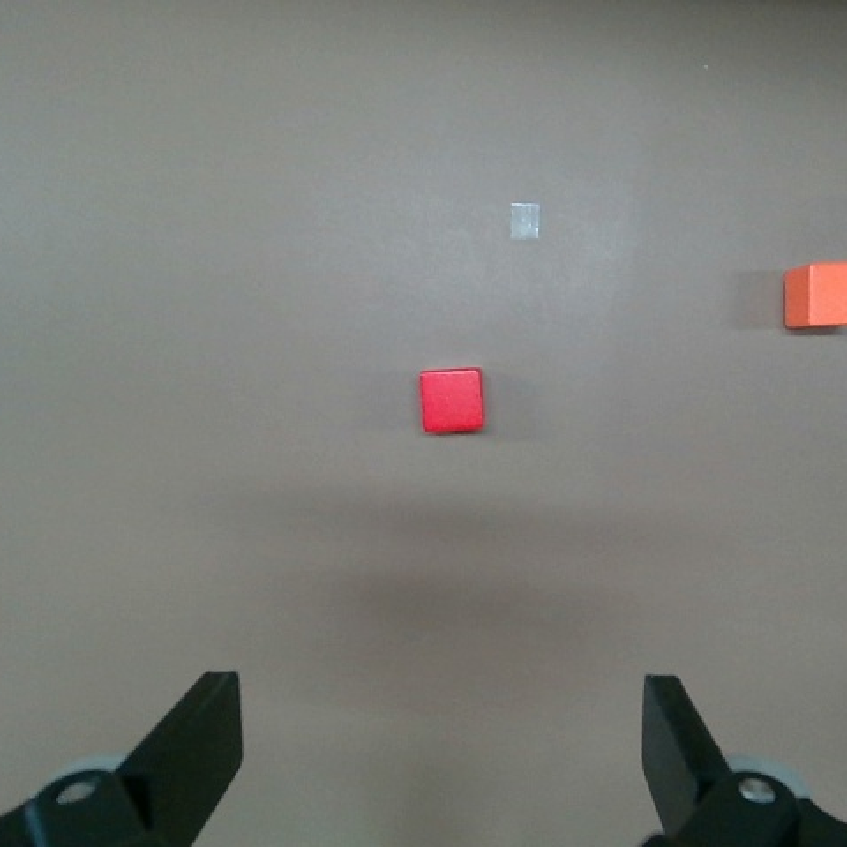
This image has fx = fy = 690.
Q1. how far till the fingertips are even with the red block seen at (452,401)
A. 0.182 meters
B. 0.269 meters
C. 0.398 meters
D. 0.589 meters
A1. C.

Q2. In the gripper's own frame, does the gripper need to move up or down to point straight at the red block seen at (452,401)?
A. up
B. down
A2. A.

